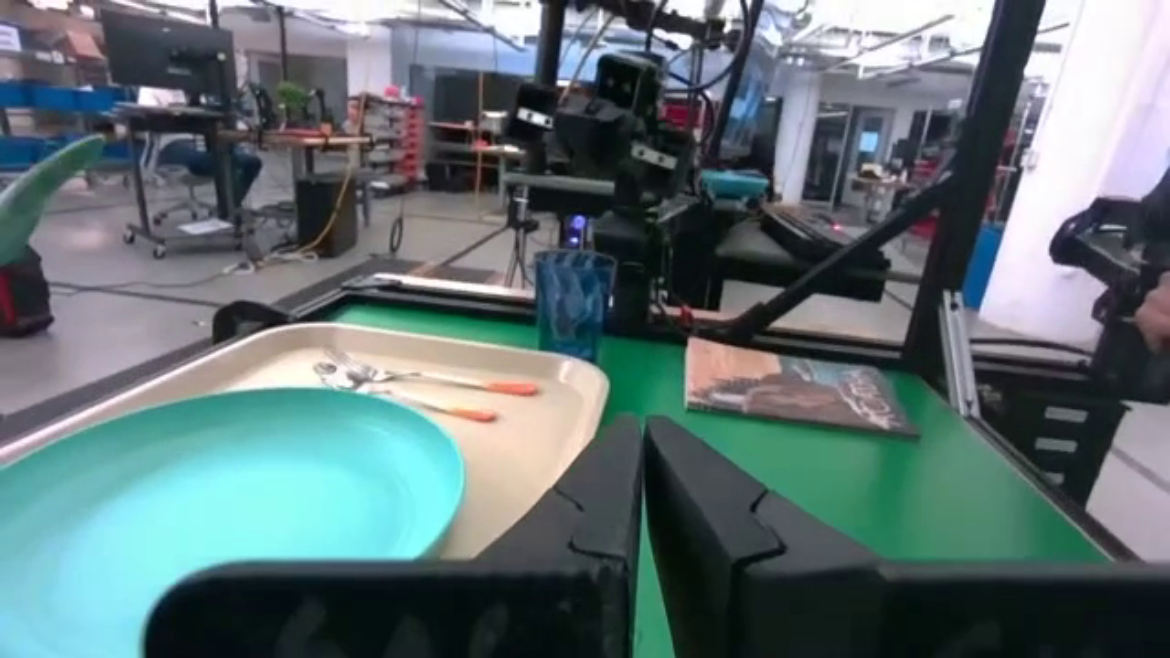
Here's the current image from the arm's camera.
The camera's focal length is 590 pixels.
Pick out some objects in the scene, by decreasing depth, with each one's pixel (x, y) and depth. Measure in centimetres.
1. office chair: [159, 174]; 459.3 cm
2. computer monitor: [198, 61]; 404.8 cm
3. book: [750, 382]; 61.7 cm
4. beige tray: [514, 459]; 45.2 cm
5. turquoise plate: [99, 521]; 33.6 cm

